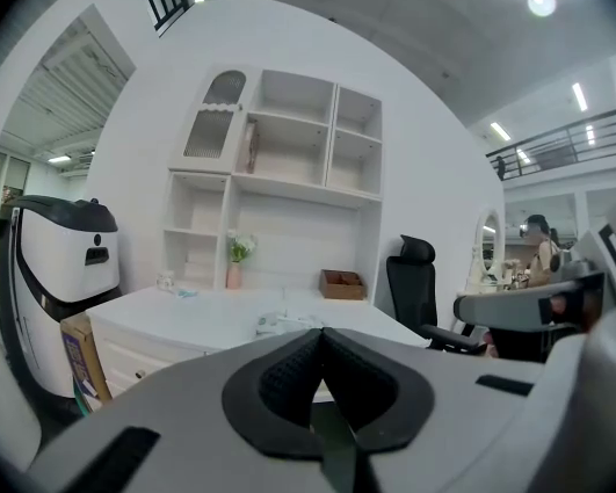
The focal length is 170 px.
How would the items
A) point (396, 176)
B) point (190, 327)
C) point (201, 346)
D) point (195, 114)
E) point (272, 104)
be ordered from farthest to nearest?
1. point (396, 176)
2. point (272, 104)
3. point (195, 114)
4. point (190, 327)
5. point (201, 346)

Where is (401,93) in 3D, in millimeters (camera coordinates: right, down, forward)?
(744, -1267, 1044)

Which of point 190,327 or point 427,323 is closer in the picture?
point 190,327

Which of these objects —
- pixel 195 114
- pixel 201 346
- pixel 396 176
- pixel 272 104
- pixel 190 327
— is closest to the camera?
pixel 201 346

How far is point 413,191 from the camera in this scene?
40.88 inches

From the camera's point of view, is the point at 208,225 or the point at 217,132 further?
the point at 208,225

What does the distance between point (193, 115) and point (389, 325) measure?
1.18 m

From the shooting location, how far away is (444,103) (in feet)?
3.78

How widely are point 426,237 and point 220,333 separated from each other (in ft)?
4.14

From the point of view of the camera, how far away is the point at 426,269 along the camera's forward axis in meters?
0.99

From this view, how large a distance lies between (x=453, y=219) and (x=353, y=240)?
2.971 ft

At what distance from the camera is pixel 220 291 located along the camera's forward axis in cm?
69.7

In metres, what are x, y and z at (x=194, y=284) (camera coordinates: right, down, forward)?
(-0.523, 0.173, 0.726)

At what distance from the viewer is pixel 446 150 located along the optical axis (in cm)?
111.6

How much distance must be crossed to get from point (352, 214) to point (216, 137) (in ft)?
2.57

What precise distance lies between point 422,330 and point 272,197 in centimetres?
93.8

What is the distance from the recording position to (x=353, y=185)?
982mm

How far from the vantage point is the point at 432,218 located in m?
1.07

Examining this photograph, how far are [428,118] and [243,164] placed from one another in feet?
5.01

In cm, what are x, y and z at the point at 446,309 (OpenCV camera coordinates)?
(108.3, 49.8, 110.0)

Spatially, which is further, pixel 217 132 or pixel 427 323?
pixel 427 323

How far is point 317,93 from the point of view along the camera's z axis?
784 mm

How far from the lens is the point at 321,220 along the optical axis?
37.67 inches
